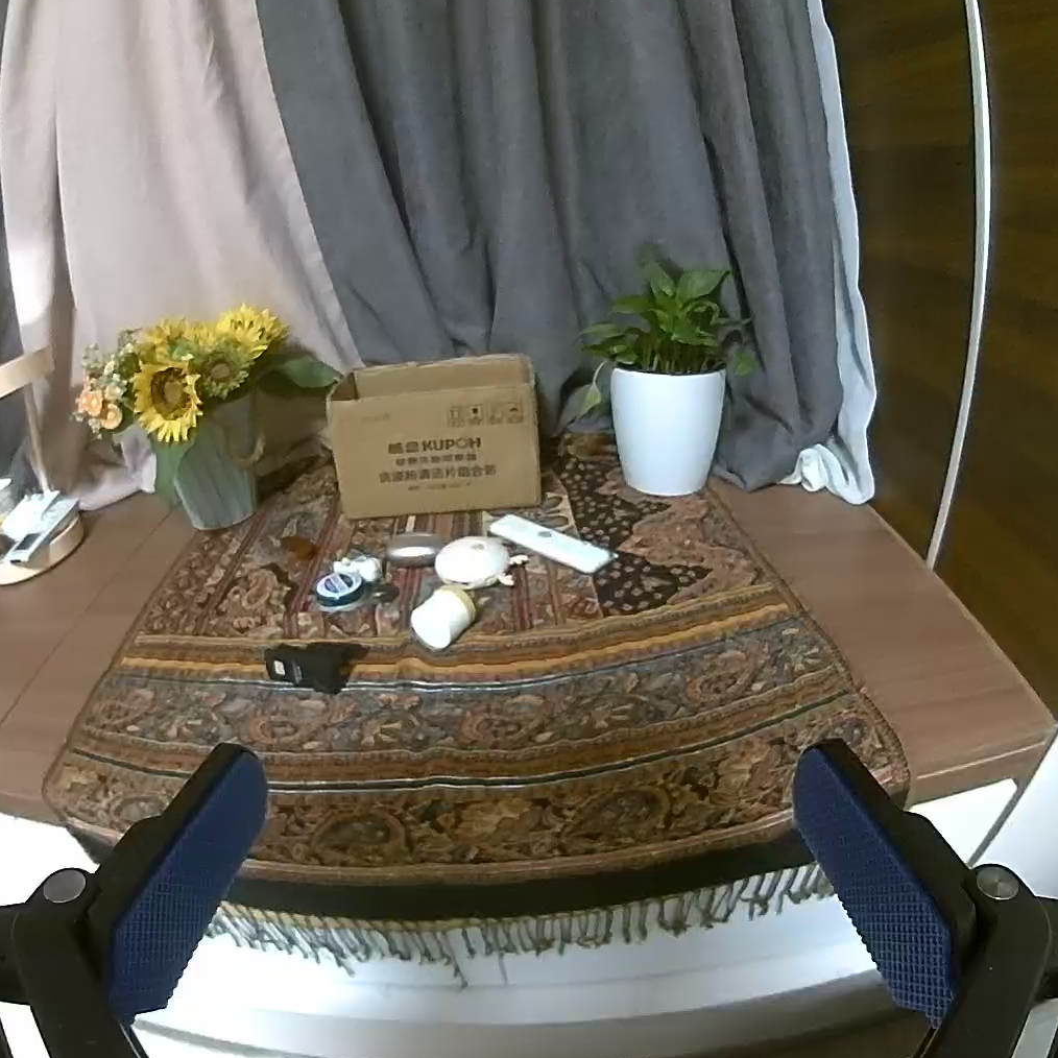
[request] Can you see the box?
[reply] yes
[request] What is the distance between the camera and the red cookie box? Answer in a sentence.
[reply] The camera can't see the red cookie box from here.
